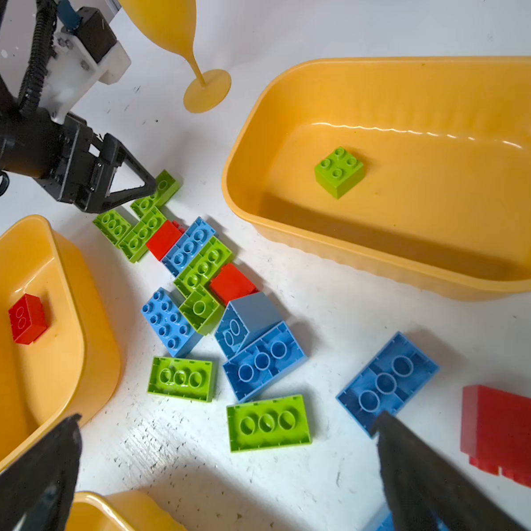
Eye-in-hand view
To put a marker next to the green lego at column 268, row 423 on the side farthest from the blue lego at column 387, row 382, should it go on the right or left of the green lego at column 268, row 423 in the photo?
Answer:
left
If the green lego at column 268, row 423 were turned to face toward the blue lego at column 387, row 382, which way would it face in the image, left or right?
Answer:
right
